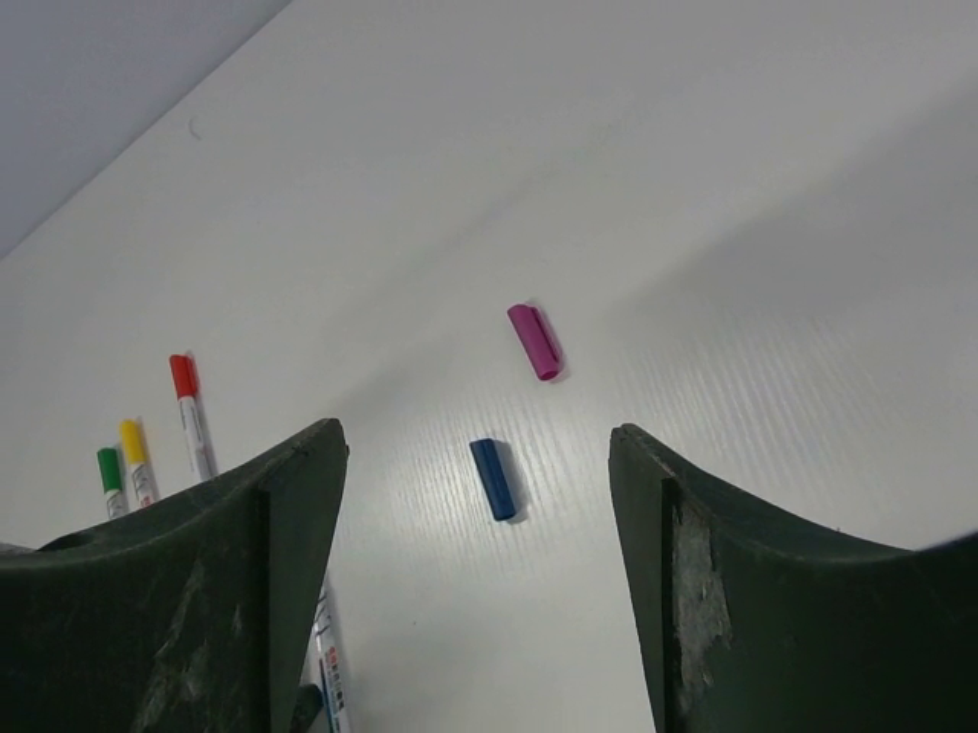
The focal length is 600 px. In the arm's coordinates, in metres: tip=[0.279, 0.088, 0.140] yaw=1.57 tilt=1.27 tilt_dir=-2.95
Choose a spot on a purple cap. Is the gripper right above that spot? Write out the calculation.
Purple cap: at (541, 350)
Spot straight below the gripper: (653, 487)
Offset right in the picture ~ -0.048 m
Offset up in the picture ~ 0.069 m
Picture right, in the arm's axes = (cos(yaw), sin(yaw)) = (cos(1.57), sin(1.57)) = (0.001, 1.000)
Picture up, in the arm's axes = (-sin(yaw), cos(yaw)) = (-1.000, 0.001)
Move = offset right * picture right + offset up * picture up = -0.048 * (0.001, 1.000) + 0.069 * (-1.000, 0.001) = (-0.069, -0.048) m
New position = tip + move = (0.279, 0.088) + (-0.069, -0.048) = (0.210, 0.040) m
Distance to move = sqrt((-0.069)**2 + (-0.048)**2) = 0.084 m
Lined up (within 0.02 m)? 0.084 >= 0.02, so no
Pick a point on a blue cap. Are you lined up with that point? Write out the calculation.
Blue cap: at (483, 449)
Spot straight below the gripper: (653, 487)
Offset right in the picture ~ -0.079 m
Offset up in the picture ~ 0.023 m
Picture right, in the arm's axes = (cos(yaw), sin(yaw)) = (cos(1.57), sin(1.57)) = (0.001, 1.000)
Picture up, in the arm's axes = (-sin(yaw), cos(yaw)) = (-1.000, 0.001)
Move = offset right * picture right + offset up * picture up = -0.079 * (0.001, 1.000) + 0.023 * (-1.000, 0.001) = (-0.023, -0.079) m
New position = tip + move = (0.279, 0.088) + (-0.023, -0.079) = (0.256, 0.009) m
Distance to move = sqrt((-0.023)**2 + (-0.079)**2) = 0.082 m
Lined up (within 0.02 m)? 0.082 >= 0.02, so no
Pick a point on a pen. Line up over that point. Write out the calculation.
Pen: at (130, 439)
Spot straight below the gripper: (653, 487)
Offset right in the picture ~ -0.394 m
Offset up in the picture ~ 0.059 m
Picture right, in the arm's axes = (cos(yaw), sin(yaw)) = (cos(1.57), sin(1.57)) = (0.001, 1.000)
Picture up, in the arm's axes = (-sin(yaw), cos(yaw)) = (-1.000, 0.001)
Move = offset right * picture right + offset up * picture up = -0.394 * (0.001, 1.000) + 0.059 * (-1.000, 0.001) = (-0.059, -0.394) m
New position = tip + move = (0.279, 0.088) + (-0.059, -0.394) = (0.220, -0.306) m
Distance to move = sqrt((-0.059)**2 + (-0.394)**2) = 0.398 m
Lined up already (within 0.02 m)? 0.398 >= 0.02, so no
